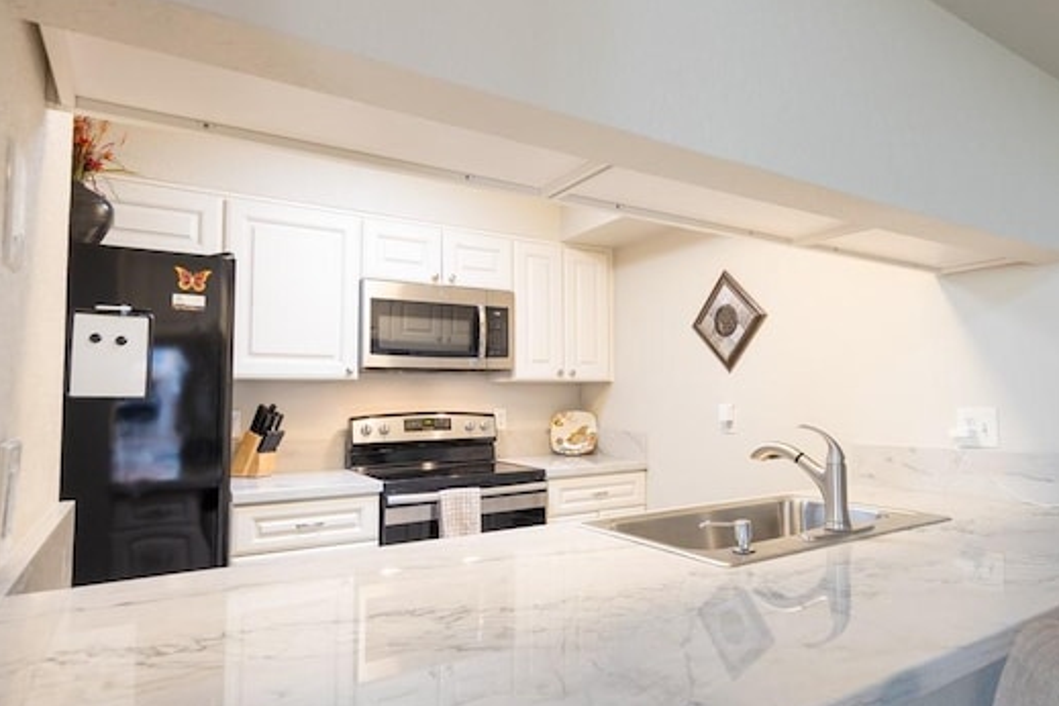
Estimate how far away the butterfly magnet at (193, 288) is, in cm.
193.2
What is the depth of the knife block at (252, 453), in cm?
258.8
